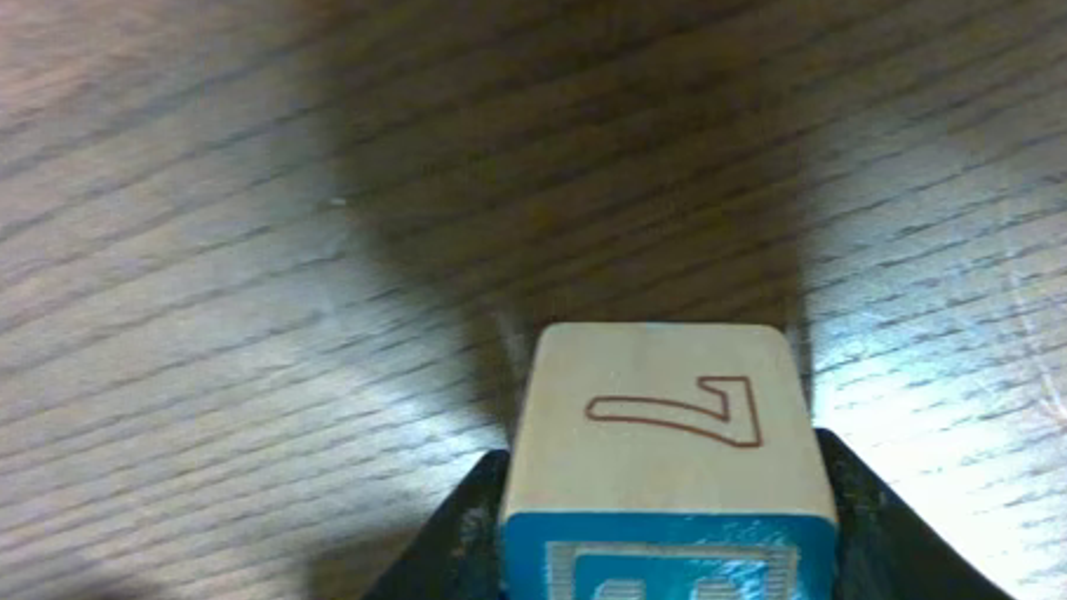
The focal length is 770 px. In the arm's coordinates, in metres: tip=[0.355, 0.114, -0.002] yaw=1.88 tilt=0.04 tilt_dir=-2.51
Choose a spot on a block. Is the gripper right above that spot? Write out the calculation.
Block: at (670, 521)
Where the gripper would land: (637, 507)
Error right in the image ≈ 0.004 m
Error up in the image ≈ 0.016 m
Image right, in the arm's axes = (cos(yaw), sin(yaw)) = (cos(1.88), sin(1.88)) = (-0.304, 0.953)
Image up, in the arm's axes = (-sin(yaw), cos(yaw)) = (-0.953, -0.304)
Move = error right * image right + error up * image up = 0.004 * (-0.304, 0.953) + 0.016 * (-0.953, -0.304) = (-0.016, -0.001) m
Target = tip + move = (0.355, 0.114) + (-0.016, -0.001) = (0.339, 0.113) m
Distance to move = sqrt((-0.016)^2 + (-0.001)^2) = 0.016 m
Lined up (within 0.02 m)? 0.016 < 0.02, so yes
